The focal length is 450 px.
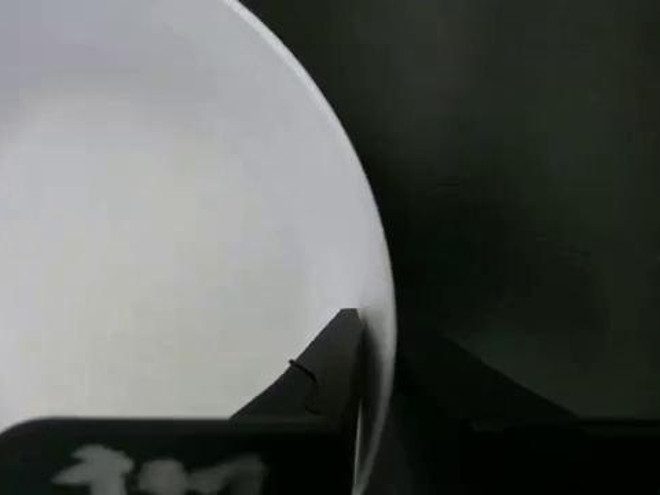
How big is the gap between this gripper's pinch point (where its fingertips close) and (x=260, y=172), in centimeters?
5.5

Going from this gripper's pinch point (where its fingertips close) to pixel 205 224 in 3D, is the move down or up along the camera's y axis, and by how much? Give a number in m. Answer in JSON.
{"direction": "up", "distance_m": 0.026}

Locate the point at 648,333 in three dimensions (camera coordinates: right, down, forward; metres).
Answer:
(0.110, 0.030, 0.153)

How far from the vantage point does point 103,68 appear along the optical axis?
0.417 ft

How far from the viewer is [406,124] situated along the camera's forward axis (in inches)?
6.53

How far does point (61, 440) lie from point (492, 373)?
0.195 ft

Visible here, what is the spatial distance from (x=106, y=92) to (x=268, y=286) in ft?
0.248

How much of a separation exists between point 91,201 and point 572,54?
0.167 meters

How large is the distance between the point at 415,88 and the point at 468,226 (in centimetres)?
5.4

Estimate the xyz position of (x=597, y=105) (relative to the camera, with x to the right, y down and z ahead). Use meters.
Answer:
(0.090, -0.048, 0.150)

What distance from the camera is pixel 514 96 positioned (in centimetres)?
15.7

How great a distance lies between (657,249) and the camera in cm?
14.9

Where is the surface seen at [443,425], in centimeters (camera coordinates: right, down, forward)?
(1.7, 2.7, 6.8)

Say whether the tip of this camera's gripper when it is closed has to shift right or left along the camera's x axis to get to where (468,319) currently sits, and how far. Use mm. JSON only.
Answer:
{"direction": "right", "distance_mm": 40}

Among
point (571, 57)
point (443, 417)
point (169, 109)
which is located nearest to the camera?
point (443, 417)

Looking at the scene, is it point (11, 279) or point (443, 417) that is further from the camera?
point (11, 279)

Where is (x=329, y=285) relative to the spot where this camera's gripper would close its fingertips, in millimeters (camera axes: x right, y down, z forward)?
(-11, -9, 13)

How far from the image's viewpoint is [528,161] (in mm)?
158

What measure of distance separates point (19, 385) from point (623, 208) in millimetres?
215

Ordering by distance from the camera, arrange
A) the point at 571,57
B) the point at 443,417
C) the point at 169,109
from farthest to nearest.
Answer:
1. the point at 571,57
2. the point at 169,109
3. the point at 443,417

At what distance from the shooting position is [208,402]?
0.143 metres

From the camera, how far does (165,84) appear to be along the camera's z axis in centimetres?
12.5

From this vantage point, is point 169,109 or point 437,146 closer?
point 169,109

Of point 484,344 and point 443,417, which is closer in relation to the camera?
point 443,417

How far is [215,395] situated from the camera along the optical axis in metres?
0.142

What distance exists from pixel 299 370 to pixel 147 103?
0.099 metres

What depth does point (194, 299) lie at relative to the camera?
5.54 inches
